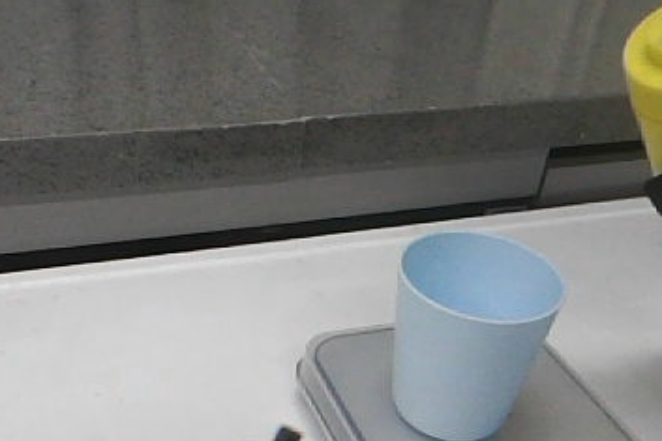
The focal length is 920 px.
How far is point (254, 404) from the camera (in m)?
0.516
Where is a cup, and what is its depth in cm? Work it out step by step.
Position in the image: (479, 295)
Edges: (462, 440), (487, 235)
Size in pixels = √((487 − 462)² + (440 − 235)²) = 207 px
Physical size ≈ 9.9 cm
Distance from the camera = focal length × physical size ÷ size in pixels = 920 × 9.9 ÷ 207 = 44.0 cm
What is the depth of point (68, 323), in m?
0.562
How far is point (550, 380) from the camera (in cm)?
49.7
